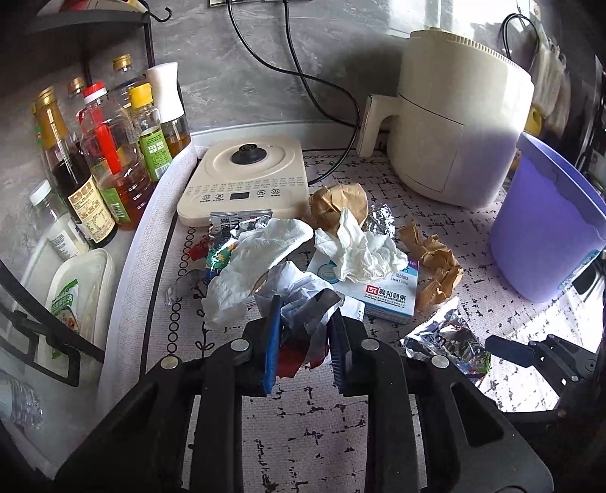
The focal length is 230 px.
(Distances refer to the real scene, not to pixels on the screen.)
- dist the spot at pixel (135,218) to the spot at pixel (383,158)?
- 17.3in
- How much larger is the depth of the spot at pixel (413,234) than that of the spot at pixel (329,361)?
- 2.2in
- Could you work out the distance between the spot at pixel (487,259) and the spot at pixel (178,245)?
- 16.0in
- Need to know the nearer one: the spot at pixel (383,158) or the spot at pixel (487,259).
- the spot at pixel (487,259)
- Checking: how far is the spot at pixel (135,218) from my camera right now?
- 10.6in
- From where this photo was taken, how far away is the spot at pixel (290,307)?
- 4.4in
